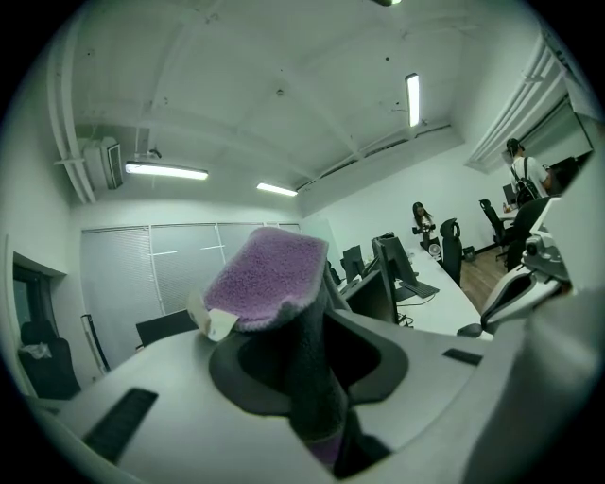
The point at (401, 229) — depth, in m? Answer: 3.07 m
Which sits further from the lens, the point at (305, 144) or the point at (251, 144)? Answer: the point at (305, 144)
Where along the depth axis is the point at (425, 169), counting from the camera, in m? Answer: 2.60 m
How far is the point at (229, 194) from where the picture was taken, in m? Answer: 2.90 m
